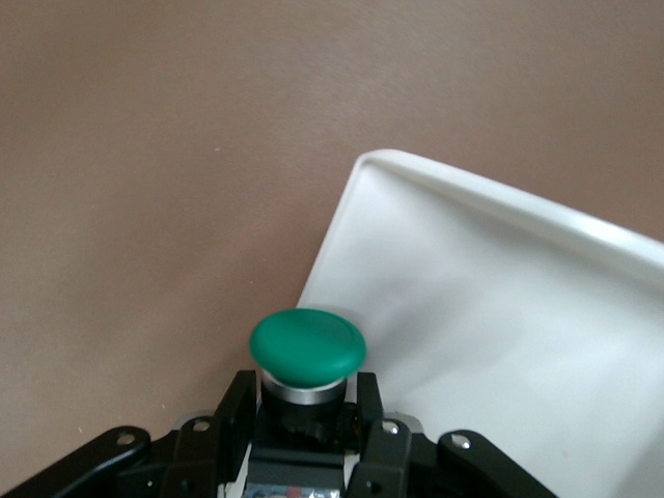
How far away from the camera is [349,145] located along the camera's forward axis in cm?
23.7

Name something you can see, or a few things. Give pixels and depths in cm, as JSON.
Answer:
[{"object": "button", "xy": [308, 346], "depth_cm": 12.7}]

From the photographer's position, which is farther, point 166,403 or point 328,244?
point 166,403

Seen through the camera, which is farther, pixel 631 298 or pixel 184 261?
pixel 184 261

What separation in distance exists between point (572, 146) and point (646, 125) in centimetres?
4.3

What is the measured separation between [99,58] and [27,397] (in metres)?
0.230

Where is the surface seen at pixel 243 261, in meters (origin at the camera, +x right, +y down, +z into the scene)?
(-0.057, 0.007, 0.252)

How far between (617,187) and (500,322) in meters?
0.108

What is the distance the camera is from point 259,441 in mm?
127

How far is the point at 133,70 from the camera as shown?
0.762ft

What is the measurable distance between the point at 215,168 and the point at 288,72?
0.071m

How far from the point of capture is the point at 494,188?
0.225 metres

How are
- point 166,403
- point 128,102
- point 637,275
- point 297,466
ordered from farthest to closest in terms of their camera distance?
point 166,403
point 128,102
point 637,275
point 297,466

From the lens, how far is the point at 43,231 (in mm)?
252

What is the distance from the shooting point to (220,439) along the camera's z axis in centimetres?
11.1

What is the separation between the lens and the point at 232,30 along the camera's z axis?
0.227 meters

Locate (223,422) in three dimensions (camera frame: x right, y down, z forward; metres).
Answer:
(-0.033, 0.052, 0.120)

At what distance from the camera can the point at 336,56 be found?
0.228m
